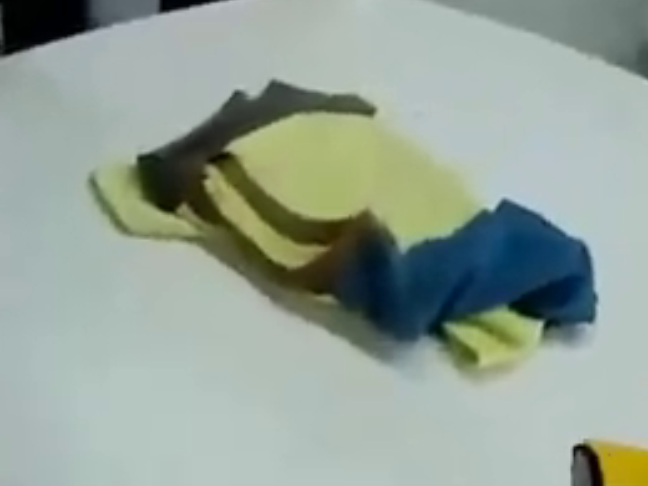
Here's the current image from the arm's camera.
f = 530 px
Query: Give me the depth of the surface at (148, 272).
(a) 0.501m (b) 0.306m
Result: (b) 0.306m
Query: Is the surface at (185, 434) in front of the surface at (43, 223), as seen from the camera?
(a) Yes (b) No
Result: (a) Yes
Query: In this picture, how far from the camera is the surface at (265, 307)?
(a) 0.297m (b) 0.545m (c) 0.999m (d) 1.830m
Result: (a) 0.297m
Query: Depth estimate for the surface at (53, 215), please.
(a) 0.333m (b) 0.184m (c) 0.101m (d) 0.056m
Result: (a) 0.333m
